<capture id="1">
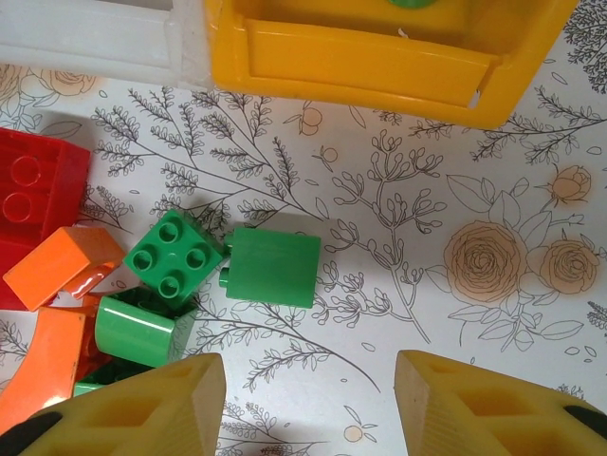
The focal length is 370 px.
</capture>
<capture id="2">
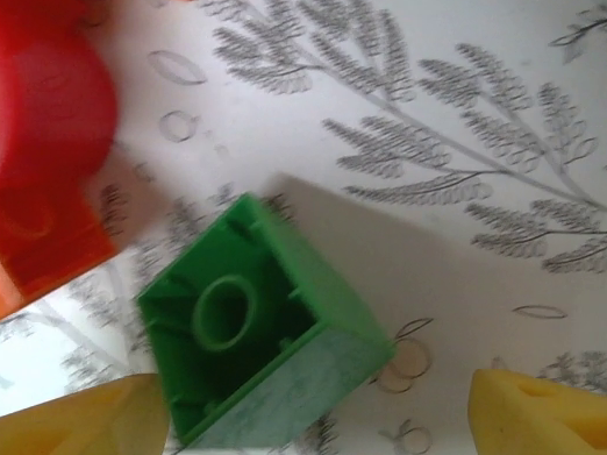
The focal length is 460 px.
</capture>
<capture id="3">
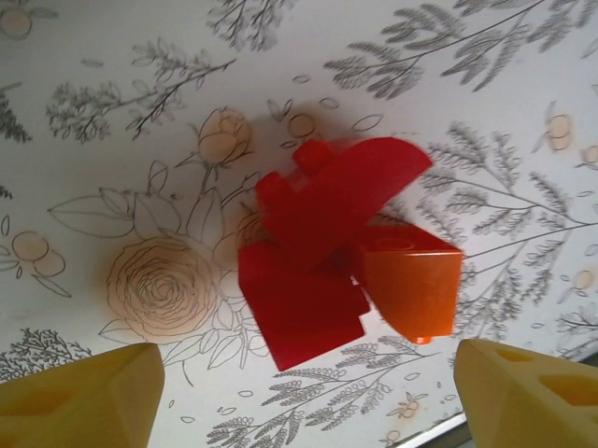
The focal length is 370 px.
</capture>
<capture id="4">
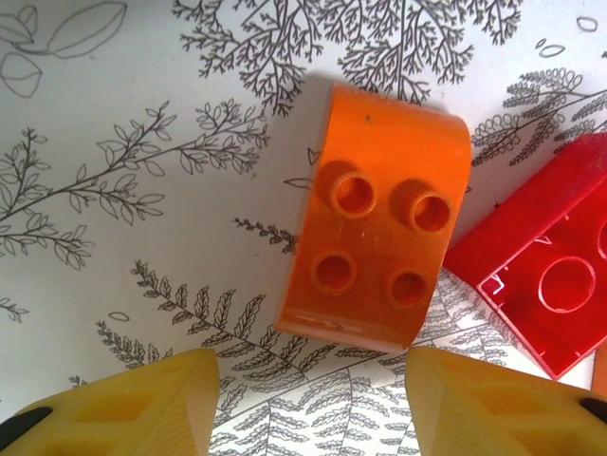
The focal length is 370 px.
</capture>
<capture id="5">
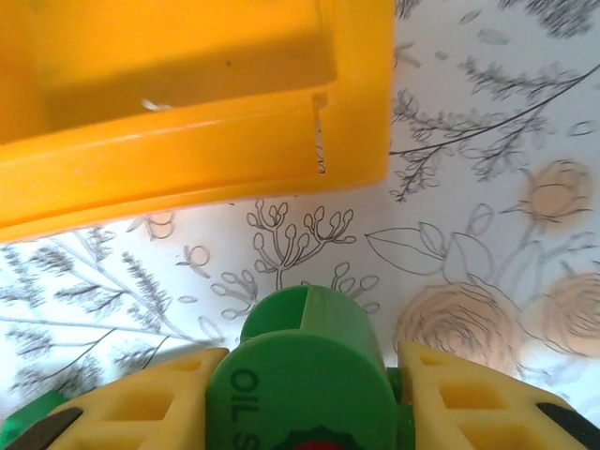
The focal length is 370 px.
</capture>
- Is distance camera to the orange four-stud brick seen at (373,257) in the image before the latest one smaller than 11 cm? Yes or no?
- yes
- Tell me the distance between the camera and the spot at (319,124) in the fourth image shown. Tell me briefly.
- Approximately 9.1 cm.
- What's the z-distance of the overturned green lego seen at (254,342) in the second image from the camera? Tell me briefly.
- About 7.7 cm.
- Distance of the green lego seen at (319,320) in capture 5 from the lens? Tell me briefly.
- Approximately 7.9 cm.
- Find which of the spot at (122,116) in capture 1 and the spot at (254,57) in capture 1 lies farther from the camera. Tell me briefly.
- Probably the spot at (122,116) in capture 1.
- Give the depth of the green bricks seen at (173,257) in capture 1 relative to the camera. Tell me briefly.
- Roughly 15.7 cm from the viewpoint.
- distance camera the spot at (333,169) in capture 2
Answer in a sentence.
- Its depth is about 9.2 cm.
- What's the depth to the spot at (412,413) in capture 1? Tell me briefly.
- Depth: 8.1 cm.
